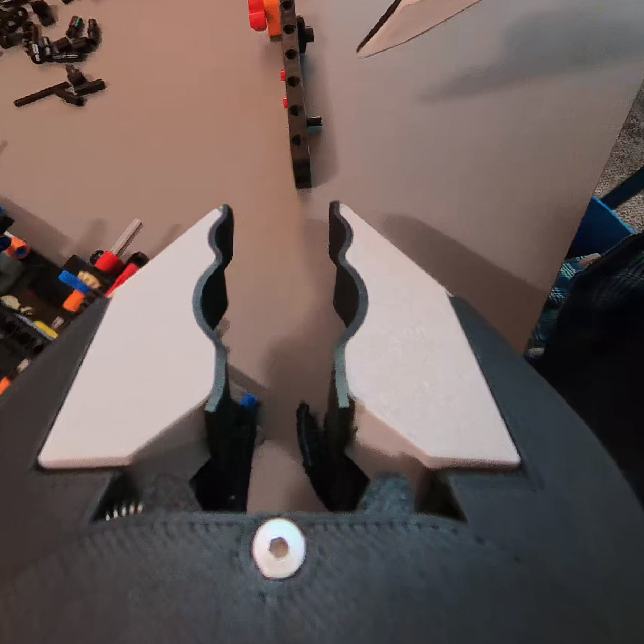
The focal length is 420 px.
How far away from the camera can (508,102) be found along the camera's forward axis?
203 mm

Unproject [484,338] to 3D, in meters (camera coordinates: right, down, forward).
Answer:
(0.031, 0.002, 0.088)

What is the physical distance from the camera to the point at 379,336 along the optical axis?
0.09m

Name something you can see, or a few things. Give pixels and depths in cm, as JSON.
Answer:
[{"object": "beam", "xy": [295, 88], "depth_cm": 17.8}]

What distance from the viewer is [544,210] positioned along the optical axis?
7.57 inches

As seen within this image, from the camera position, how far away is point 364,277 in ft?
0.33

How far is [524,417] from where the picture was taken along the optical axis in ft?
0.25

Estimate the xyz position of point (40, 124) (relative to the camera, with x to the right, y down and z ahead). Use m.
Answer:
(-0.155, -0.109, 0.204)

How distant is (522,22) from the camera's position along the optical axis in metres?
0.21

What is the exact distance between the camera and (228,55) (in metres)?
0.21

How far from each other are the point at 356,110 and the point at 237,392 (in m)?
0.15

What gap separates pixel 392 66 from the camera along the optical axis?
8.16 inches
